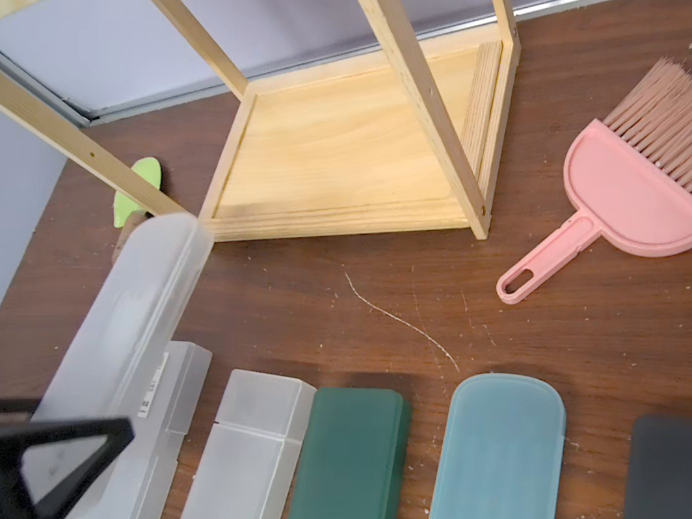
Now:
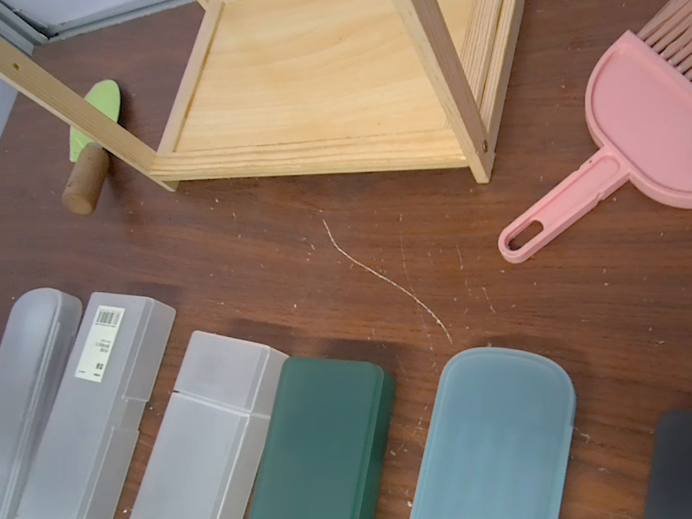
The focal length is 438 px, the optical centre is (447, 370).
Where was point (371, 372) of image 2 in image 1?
[392, 398]
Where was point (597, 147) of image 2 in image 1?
[574, 209]
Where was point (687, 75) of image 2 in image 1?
[643, 153]
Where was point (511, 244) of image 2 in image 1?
[507, 289]
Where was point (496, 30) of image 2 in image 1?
[488, 119]
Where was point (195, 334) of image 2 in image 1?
[234, 372]
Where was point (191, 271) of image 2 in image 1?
[226, 319]
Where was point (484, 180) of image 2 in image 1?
[482, 237]
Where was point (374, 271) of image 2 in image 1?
[390, 314]
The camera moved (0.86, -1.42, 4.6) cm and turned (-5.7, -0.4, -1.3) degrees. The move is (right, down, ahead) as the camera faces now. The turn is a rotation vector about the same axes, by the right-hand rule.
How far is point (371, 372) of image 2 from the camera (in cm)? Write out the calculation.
Same point in image 1: (392, 398)
Lens distortion: small
Corrected for the turn = (392, 398) rotated by (5.7, 0.4, 1.3) degrees = (395, 353)
Disparity in x = 395 − 371 = 24 px
Pixels from centre = 395 − 447 = -52 px
Depth = (focal length × move right − pixels from centre × move ahead) ÷ disparity = (438 × 0.86 − (-52) × 4.6) ÷ 24 = (376.68 − (-239.2)) ÷ 24 = 615.88 ÷ 24 = 25.7 cm
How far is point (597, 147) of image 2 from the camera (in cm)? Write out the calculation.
Same point in image 1: (574, 209)
Lens distortion: small, but non-square pixels can throw off triangulation
Depth ≈ 26.7 cm
